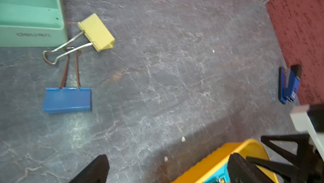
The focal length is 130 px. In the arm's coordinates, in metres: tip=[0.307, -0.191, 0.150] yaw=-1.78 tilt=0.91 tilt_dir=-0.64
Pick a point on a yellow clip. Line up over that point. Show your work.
Yellow clip: pixel (96, 32)
Spot straight below the gripper: (126, 145)
Offset right in the picture ≈ -0.069 m
Offset up in the picture ≈ 0.164 m
Picture right, in the arm's axes = (cos(yaw), sin(yaw)) = (cos(-1.78), sin(-1.78)) = (-0.208, -0.978)
Picture up, in the arm's axes = (-sin(yaw), cos(yaw)) = (0.978, -0.208)
Move = offset right × picture right + offset up × picture up = -0.069 × (-0.208, -0.978) + 0.164 × (0.978, -0.208) = (0.175, 0.033) m
New position = tip + move = (0.307, -0.191) + (0.175, 0.033) = (0.482, -0.158) m
Distance to move = √(0.175² + 0.033²) = 0.178 m
Lined up already (within 0.02 m)? 0.178 ≥ 0.02, so no
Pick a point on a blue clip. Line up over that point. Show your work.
Blue clip: pixel (66, 99)
Spot straight below the gripper: (126, 145)
Offset right in the picture ≈ -0.088 m
Offset up in the picture ≈ 0.057 m
Picture right, in the arm's axes = (cos(yaw), sin(yaw)) = (cos(-1.78), sin(-1.78)) = (-0.208, -0.978)
Picture up, in the arm's axes = (-sin(yaw), cos(yaw)) = (0.978, -0.208)
Move = offset right × picture right + offset up × picture up = -0.088 × (-0.208, -0.978) + 0.057 × (0.978, -0.208) = (0.074, 0.074) m
New position = tip + move = (0.307, -0.191) + (0.074, 0.074) = (0.381, -0.117) m
Distance to move = √(0.074² + 0.074²) = 0.105 m
Lined up already (within 0.02 m)? 0.105 ≥ 0.02, so no
